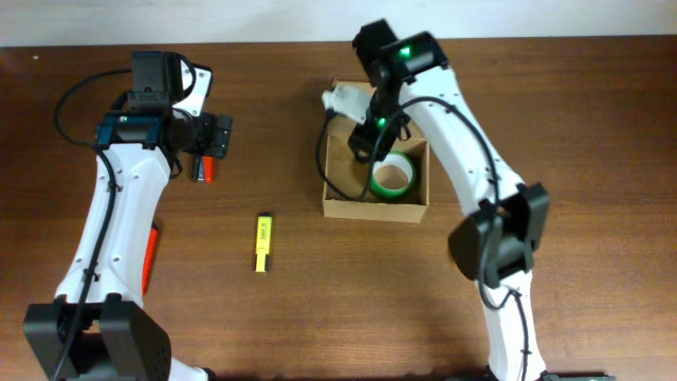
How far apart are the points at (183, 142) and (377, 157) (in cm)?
30.5
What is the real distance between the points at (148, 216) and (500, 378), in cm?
51.7
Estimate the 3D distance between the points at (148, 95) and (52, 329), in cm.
29.3
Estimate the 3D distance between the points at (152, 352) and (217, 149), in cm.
36.2
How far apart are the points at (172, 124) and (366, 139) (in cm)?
29.8
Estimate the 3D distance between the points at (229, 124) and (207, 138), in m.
0.044
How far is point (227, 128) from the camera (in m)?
0.746
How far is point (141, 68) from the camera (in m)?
0.580
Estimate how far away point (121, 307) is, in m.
0.414
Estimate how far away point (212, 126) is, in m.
0.718
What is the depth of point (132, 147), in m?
0.515
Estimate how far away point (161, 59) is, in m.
0.583
